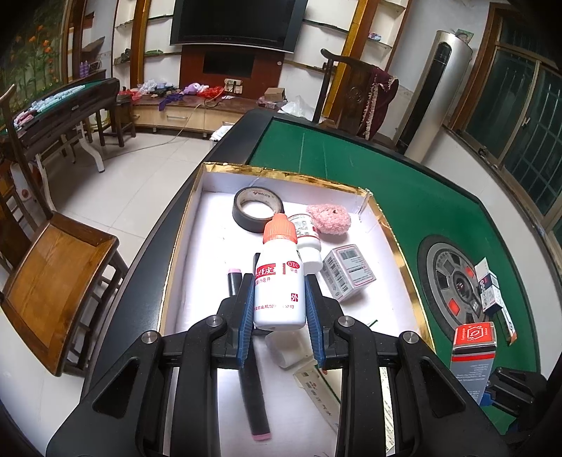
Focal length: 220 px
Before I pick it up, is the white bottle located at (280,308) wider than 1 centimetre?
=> yes
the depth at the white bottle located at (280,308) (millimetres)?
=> 96 millimetres
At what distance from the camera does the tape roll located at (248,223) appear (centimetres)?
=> 22.7 centimetres
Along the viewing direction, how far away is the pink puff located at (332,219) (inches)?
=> 9.4 inches
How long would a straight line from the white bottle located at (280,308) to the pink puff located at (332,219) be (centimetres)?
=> 16.3 centimetres
